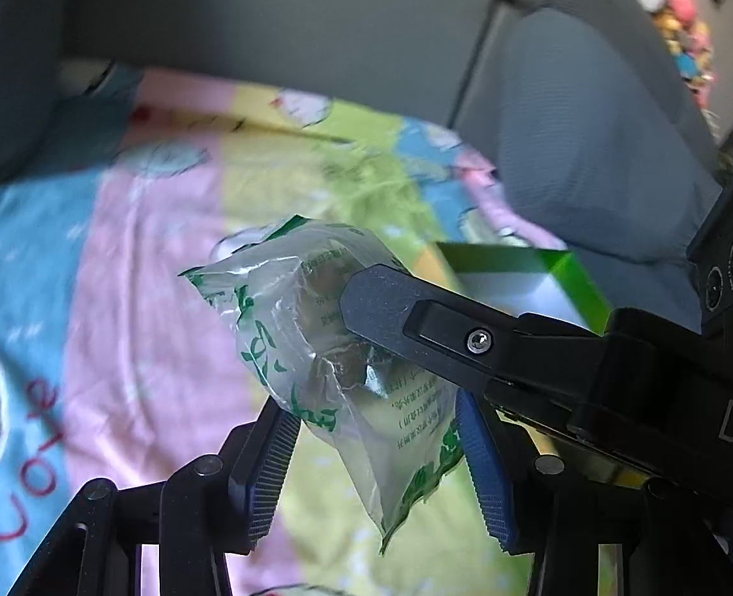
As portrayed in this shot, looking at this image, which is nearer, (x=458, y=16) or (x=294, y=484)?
(x=294, y=484)

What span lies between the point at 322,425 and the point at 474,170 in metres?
0.623

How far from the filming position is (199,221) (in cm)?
30.2

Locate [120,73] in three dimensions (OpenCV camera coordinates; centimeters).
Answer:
(-29.0, -25.7, 34.0)

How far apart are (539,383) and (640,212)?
75.2 centimetres

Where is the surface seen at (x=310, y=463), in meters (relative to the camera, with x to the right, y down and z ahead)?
(-0.032, 0.094, 0.209)

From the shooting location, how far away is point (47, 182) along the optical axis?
0.249 m

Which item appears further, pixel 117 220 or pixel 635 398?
pixel 117 220

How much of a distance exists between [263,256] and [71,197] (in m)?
0.280

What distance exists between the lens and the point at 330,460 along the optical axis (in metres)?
0.215

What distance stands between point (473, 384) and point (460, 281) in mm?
252

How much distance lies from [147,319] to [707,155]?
1619 mm

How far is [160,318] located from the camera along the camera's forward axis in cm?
23.2

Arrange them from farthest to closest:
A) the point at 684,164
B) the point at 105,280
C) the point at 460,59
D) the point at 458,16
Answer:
the point at 684,164 → the point at 460,59 → the point at 458,16 → the point at 105,280

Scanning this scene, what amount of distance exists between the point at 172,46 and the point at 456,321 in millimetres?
481

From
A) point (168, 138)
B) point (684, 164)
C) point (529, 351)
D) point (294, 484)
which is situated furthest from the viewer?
point (684, 164)

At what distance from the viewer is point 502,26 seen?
500mm

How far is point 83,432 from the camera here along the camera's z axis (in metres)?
0.165

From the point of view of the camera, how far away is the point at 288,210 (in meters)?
0.355

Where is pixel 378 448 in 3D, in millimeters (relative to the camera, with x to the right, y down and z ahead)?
(3, 41, 103)

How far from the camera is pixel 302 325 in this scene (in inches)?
3.81

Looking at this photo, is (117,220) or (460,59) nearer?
(117,220)

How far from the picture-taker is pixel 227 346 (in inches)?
9.43
